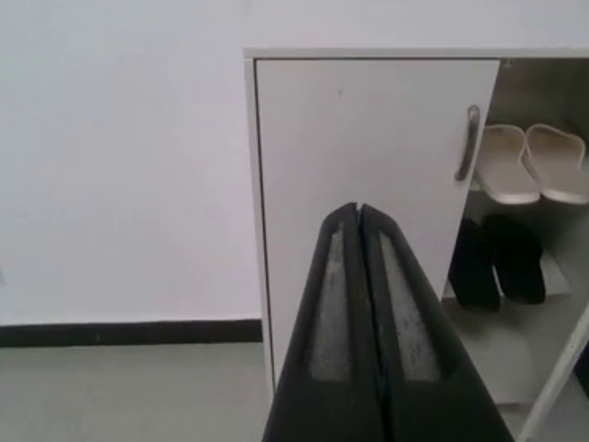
* **the surface at (0, 214) depth (from camera) (mm):** 970
* **range to the surface at (385, 75) (mm):** 531
* **the surface at (37, 179) vs the surface at (105, 287) nearer:** surface at (37, 179)
